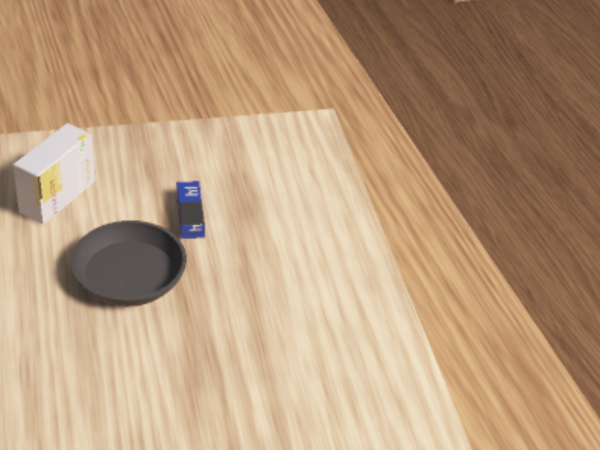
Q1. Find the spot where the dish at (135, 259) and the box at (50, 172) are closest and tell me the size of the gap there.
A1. 1.8 inches

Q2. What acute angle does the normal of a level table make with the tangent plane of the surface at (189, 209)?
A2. 89 degrees

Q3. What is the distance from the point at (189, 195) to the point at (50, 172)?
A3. 4.5 inches

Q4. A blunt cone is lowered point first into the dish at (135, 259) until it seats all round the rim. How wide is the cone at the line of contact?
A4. 3.2 inches

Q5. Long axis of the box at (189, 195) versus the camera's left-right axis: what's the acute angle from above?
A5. 81 degrees

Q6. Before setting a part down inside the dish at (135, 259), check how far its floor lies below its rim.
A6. 0.5 inches

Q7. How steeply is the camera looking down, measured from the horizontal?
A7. 42 degrees

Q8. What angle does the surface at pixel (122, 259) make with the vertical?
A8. 90 degrees

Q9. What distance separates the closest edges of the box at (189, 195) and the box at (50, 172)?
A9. 2.8 inches

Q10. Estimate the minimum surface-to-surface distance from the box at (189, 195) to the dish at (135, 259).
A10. 0.5 inches

